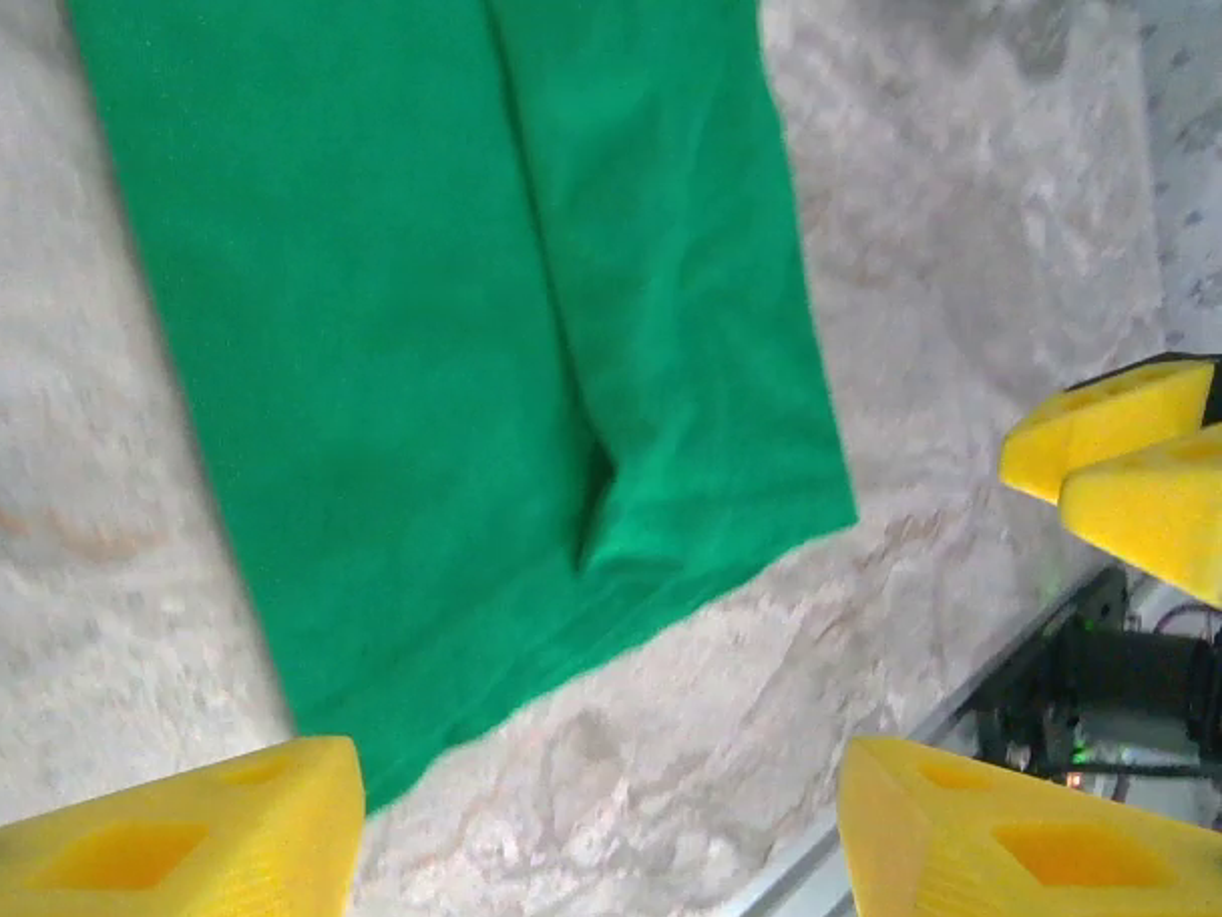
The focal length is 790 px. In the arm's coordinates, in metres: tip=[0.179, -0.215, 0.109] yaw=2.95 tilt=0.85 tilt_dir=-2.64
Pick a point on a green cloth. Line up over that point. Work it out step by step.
Green cloth: pixel (473, 266)
Spot straight below the gripper: (305, 671)
Offset right in the image: about 0.040 m
Offset up in the image: about 0.094 m
Image right, in the arm's axes = (cos(yaw), sin(yaw)) = (cos(2.95), sin(2.95)) = (-0.982, 0.190)
Image up, in the arm's axes = (-sin(yaw), cos(yaw)) = (-0.190, -0.982)
Move = offset right * image right + offset up * image up = 0.040 * (-0.982, 0.190) + 0.094 * (-0.190, -0.982) = (-0.057, -0.085) m
Target = tip + move = (0.179, -0.215) + (-0.057, -0.085) = (0.122, -0.300) m
Length of the move = sqrt((-0.057)^2 + (-0.085)^2) = 0.102 m
Already lined up (within 0.02 m)? 0.102 >= 0.02, so no
